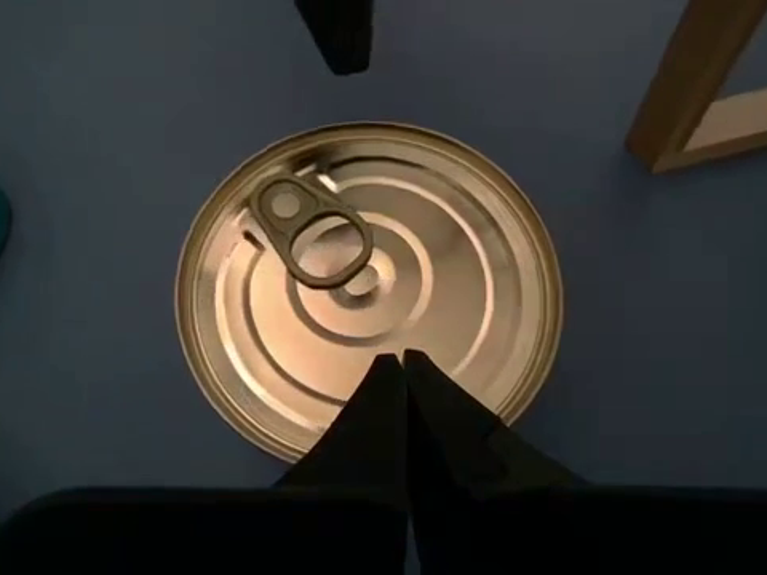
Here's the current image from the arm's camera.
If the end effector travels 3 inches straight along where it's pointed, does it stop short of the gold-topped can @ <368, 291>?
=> no
